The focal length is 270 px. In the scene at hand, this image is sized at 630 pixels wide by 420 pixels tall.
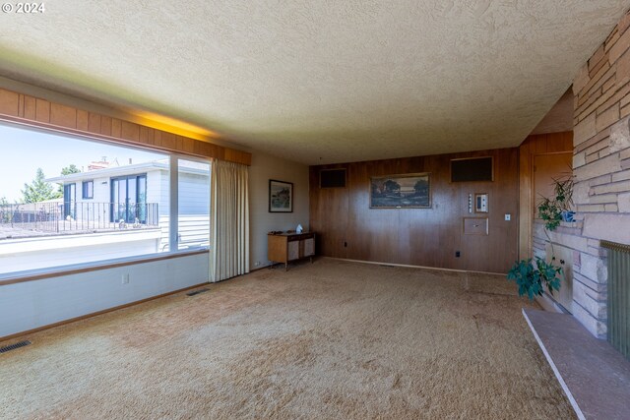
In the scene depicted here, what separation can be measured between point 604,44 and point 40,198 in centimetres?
527

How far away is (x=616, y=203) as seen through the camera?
1.82 metres

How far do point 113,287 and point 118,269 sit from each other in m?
0.23

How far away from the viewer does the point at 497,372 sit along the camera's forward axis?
205 cm

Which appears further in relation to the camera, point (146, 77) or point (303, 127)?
point (303, 127)

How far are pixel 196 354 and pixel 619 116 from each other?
3630 mm

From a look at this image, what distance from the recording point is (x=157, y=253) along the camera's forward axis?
394 cm

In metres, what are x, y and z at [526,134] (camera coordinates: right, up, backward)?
(3.38, 1.21, -4.29)

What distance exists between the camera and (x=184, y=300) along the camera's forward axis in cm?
370

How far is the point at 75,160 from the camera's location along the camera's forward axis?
10.4ft

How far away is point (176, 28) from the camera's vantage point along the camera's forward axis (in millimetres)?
1812

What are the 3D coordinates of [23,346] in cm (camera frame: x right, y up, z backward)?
(-264, -124, -243)

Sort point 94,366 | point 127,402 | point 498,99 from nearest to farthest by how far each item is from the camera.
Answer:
point 127,402 → point 94,366 → point 498,99

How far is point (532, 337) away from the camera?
8.45ft

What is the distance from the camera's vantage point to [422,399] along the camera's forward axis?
177 cm

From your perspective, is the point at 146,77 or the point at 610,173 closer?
the point at 610,173

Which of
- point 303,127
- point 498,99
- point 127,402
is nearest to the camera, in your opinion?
point 127,402

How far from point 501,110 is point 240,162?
4.05 m

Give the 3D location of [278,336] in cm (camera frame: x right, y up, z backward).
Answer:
(-36, -125, -265)

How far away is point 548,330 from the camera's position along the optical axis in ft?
7.19

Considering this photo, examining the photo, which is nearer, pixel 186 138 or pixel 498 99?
pixel 498 99

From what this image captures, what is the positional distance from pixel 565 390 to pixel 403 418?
96 centimetres

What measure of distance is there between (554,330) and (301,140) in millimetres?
4010
